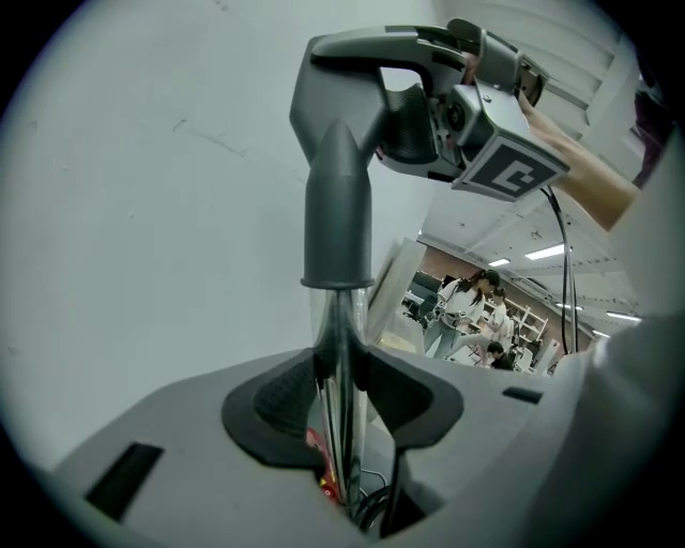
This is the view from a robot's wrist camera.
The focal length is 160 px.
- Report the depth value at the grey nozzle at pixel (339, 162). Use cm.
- about 7.9cm
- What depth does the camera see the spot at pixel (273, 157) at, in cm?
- about 18.9cm
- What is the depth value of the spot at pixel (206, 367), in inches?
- about 8.6in
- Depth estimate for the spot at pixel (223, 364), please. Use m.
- about 0.252m
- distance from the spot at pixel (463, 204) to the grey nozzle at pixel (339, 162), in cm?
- about 368.6cm
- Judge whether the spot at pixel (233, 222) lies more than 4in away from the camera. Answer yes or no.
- yes
